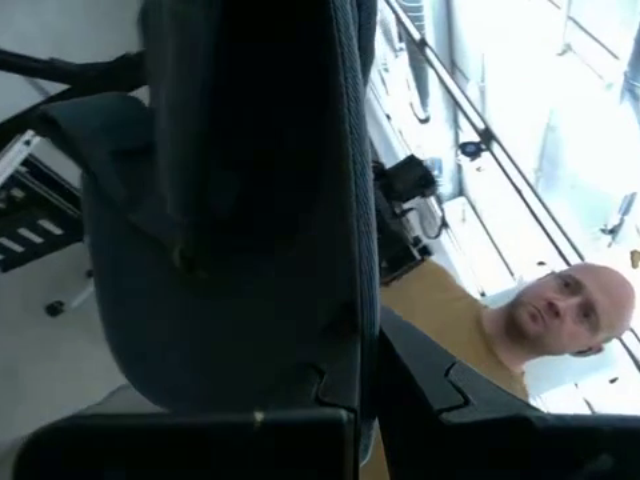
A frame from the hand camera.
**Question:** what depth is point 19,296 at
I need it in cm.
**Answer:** 161.5 centimeters

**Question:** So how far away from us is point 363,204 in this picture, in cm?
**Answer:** 9.6 centimeters

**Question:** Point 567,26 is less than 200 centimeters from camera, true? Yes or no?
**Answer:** no

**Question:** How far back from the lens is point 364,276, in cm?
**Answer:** 9.4 centimeters

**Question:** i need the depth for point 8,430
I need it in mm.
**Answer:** 1378 millimeters

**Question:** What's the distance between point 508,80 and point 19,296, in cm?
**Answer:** 383.3 centimeters

